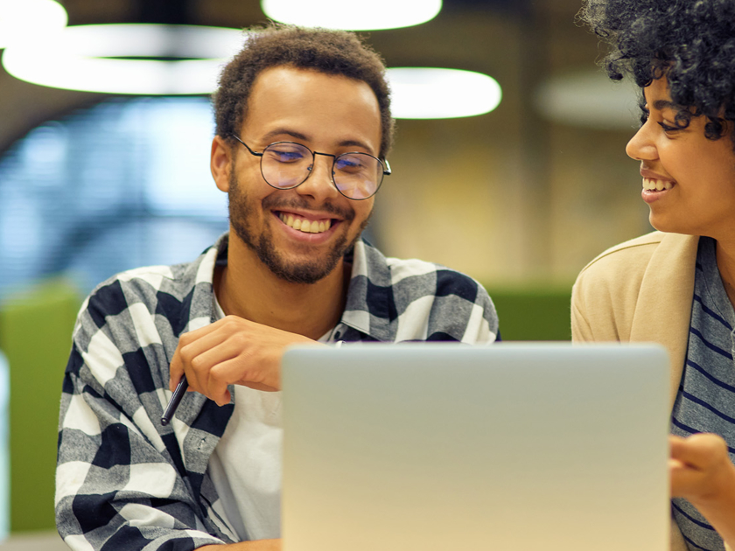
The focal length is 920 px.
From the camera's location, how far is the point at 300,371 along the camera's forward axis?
66 cm

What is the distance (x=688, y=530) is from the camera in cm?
119

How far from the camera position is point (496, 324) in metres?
1.58

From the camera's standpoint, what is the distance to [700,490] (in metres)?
0.76

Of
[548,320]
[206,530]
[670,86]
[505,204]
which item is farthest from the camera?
[505,204]

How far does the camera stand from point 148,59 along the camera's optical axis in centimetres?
432

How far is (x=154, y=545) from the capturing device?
46.1 inches

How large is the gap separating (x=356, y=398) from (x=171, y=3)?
550cm

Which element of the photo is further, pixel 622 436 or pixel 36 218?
pixel 36 218

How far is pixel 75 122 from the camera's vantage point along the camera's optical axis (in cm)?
615

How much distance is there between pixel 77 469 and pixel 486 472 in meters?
0.81

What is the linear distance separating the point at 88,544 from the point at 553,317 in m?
1.23

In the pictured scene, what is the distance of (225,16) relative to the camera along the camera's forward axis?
592 centimetres

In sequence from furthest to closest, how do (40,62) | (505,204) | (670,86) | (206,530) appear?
(505,204) > (40,62) > (206,530) > (670,86)

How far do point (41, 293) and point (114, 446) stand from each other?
122 cm

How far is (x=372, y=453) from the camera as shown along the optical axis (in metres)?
0.64

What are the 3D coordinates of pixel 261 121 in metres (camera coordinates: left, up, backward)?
(0.17, 0.25, -1.49)

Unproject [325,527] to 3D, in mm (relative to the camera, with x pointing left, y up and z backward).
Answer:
(29, -176, -650)

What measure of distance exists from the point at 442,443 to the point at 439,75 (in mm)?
4109

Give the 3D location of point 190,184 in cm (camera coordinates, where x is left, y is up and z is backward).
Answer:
(113, 59, -606)

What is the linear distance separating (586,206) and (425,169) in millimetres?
1069

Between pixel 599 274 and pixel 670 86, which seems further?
pixel 599 274

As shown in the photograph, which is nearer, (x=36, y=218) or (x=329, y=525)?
(x=329, y=525)
